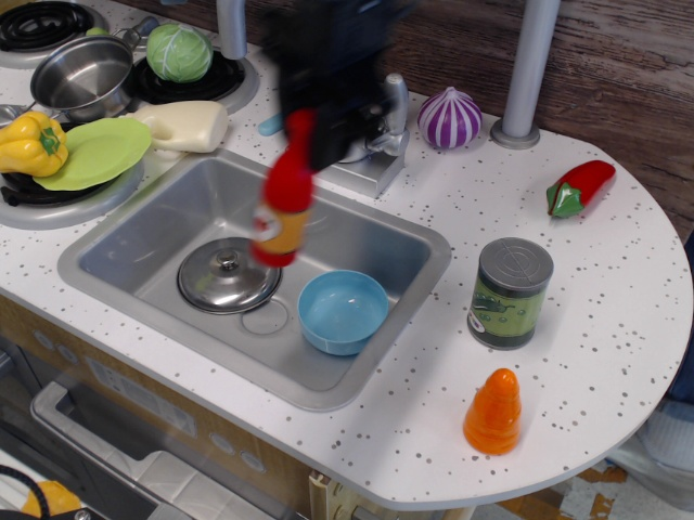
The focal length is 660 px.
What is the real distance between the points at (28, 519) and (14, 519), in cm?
0.5
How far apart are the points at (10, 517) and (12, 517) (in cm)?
0.1
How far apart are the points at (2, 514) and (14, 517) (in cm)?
0.5
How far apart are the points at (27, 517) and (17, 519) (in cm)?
0.4
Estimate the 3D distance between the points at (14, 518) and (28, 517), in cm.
0.5
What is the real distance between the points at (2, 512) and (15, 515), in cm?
0.5
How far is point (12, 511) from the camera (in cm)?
25.8
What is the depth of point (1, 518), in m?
0.256
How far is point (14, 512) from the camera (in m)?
0.258
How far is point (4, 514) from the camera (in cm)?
25.7
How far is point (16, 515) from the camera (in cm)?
25.7
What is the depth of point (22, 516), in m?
0.257
